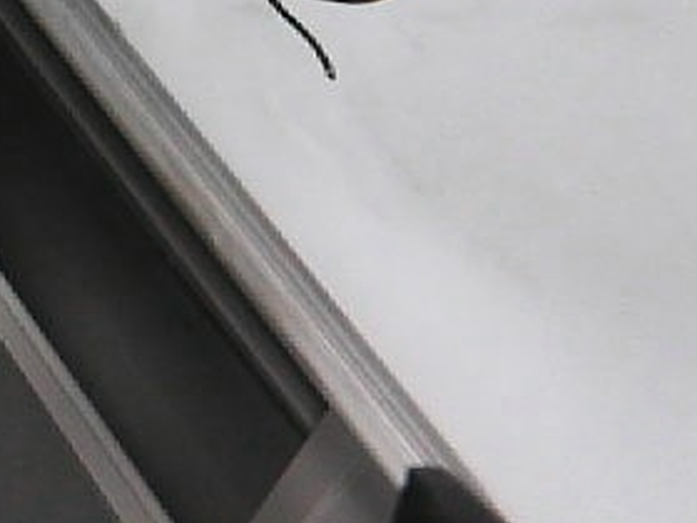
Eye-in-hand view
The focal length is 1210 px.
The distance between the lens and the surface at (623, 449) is 30.7 cm.
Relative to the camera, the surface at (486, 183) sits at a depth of 31.3 cm.
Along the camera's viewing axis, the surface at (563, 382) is 31.1 cm out.
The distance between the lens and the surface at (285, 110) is 33.9 cm.
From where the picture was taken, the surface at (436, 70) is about 31.5 cm away.
